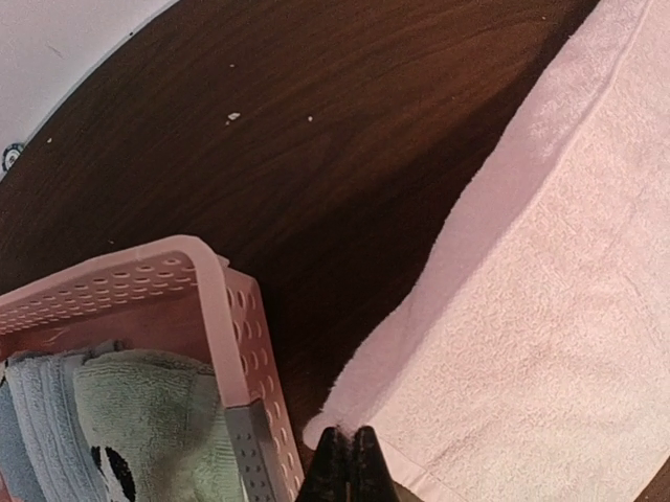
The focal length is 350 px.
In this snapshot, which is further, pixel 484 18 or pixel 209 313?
pixel 484 18

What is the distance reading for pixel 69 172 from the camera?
0.24 m

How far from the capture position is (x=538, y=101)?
18.7 centimetres

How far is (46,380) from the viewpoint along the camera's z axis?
0.14m

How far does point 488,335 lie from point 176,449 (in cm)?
16.6

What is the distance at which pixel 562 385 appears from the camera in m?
0.17

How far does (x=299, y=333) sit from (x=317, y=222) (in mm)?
64

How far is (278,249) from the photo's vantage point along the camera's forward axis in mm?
203

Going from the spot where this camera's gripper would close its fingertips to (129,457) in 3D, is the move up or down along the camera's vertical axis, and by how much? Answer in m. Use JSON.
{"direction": "down", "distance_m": 0.038}

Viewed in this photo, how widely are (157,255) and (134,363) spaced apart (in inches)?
2.56

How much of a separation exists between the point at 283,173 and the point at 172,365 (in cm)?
12.8

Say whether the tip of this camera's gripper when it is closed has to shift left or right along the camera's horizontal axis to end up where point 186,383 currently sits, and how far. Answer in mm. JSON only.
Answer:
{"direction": "left", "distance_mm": 75}

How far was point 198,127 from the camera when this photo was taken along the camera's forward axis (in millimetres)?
223

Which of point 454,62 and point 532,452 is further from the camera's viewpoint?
point 454,62

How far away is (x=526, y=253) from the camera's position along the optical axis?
181mm

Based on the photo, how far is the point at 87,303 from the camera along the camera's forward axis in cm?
17.5

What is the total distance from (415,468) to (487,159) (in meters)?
0.18

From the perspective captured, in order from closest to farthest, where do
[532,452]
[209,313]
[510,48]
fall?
[209,313] < [532,452] < [510,48]

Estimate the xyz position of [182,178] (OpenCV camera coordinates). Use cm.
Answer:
(-10.9, -5.7, 21.8)

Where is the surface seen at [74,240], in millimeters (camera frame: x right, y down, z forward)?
(-215, -17, 226)

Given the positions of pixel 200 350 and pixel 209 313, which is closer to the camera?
pixel 209 313

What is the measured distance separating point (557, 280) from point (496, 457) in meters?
0.11

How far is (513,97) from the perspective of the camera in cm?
19.9

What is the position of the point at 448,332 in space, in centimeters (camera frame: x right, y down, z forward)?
(5.5, 3.7, 17.8)

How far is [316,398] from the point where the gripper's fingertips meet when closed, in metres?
0.10

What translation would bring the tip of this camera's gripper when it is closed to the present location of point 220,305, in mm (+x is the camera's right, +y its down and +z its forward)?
(-44, -38, 24)

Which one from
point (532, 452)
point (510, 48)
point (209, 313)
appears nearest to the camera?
point (209, 313)
